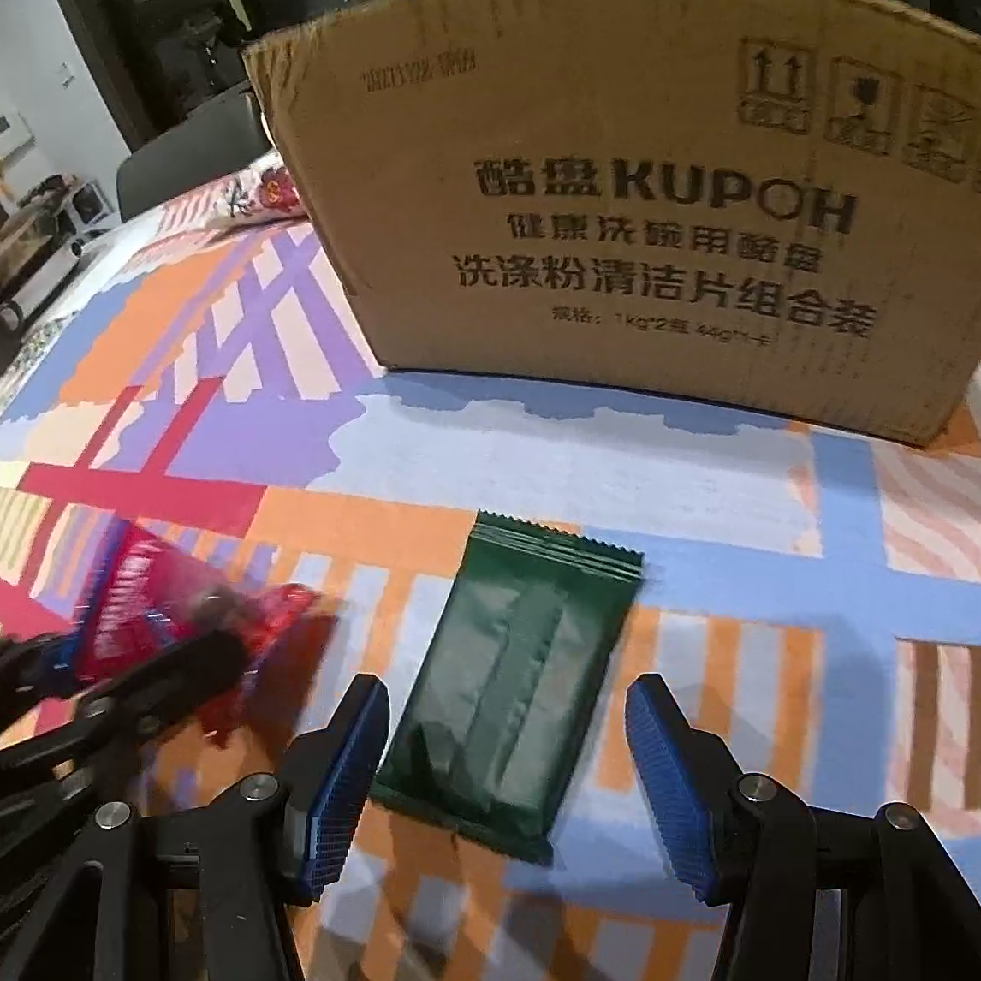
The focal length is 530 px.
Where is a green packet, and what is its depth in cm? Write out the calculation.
Pixel: (513, 681)
Opposite edges: (425, 656), (593, 711)
Size in pixels = sqrt((593 - 425)^2 + (711 - 656)^2) = 177 px
Physical size ≈ 4.9 cm
Depth = focal length * physical size / size in pixels = 530 * 4.9 / 177 = 14.7 cm
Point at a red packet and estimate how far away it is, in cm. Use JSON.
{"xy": [157, 604], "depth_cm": 12.8}
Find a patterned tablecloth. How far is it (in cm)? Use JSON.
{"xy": [928, 510], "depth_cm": 14.6}
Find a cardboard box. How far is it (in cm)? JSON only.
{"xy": [671, 211], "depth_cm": 11.7}
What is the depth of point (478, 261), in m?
0.153
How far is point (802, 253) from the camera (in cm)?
11.3
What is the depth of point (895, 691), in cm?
12.2
